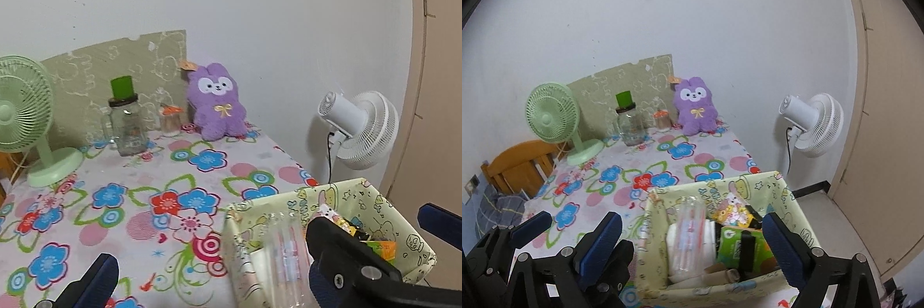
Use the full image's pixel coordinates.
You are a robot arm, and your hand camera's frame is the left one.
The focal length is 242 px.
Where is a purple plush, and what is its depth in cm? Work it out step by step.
Pixel: (217, 101)
Edge pixels: (192, 107), (239, 97)
Size in the image = √((239 − 192)² + (107 − 97)²) = 48 px
True size ≈ 12.1 cm
Depth = focal length × true size ÷ size in the image = 242 × 12.1 ÷ 48 = 61.0 cm
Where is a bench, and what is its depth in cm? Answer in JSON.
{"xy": [131, 213], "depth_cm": 39.0}
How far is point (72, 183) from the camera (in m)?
0.479
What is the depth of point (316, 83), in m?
0.743
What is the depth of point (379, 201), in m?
0.240
